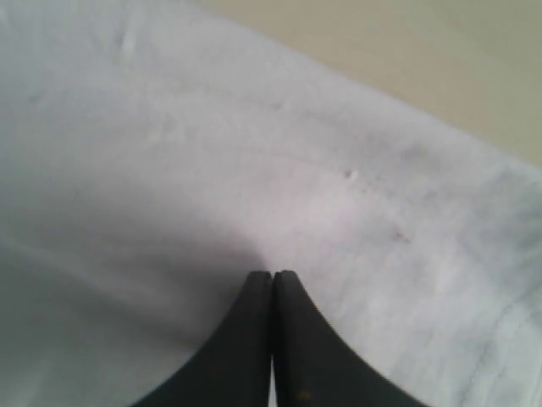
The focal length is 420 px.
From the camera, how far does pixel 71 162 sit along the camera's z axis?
0.127 meters

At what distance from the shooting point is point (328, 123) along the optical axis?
14.9 centimetres

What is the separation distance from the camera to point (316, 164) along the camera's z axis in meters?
0.144

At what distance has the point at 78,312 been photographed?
0.391 feet

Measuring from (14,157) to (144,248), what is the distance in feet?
0.152

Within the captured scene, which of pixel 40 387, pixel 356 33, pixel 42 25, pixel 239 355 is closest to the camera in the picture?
pixel 239 355

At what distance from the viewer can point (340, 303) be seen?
0.135 meters

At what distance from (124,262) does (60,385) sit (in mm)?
36

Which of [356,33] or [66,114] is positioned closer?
[66,114]

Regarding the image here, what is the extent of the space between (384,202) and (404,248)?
1.7cm

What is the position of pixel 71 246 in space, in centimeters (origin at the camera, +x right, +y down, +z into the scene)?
(-5.7, 1.7, 12.2)

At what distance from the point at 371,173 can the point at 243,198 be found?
0.153ft

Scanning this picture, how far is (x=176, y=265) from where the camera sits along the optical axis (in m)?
0.127

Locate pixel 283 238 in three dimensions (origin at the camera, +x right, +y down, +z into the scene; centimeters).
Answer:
(0.5, 1.6, 13.5)

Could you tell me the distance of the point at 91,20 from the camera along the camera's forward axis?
0.457ft

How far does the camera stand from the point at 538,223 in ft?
0.508

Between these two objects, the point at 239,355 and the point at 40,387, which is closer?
the point at 239,355

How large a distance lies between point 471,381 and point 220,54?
0.453 ft

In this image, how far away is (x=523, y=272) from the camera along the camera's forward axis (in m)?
0.150

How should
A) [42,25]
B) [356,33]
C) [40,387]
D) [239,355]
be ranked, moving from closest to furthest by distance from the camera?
1. [239,355]
2. [40,387]
3. [42,25]
4. [356,33]

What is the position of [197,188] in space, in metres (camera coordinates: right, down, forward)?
(-0.023, 0.000, 0.133)

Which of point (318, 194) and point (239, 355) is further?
point (318, 194)
